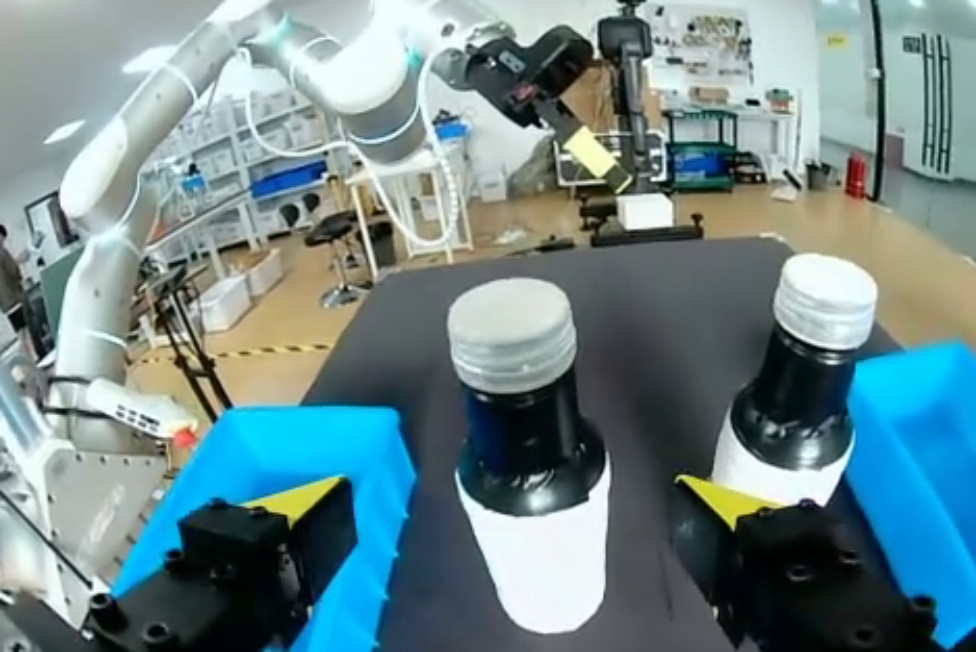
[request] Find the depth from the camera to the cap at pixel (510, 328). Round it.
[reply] 12 cm
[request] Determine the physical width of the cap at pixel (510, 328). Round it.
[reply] 4 cm
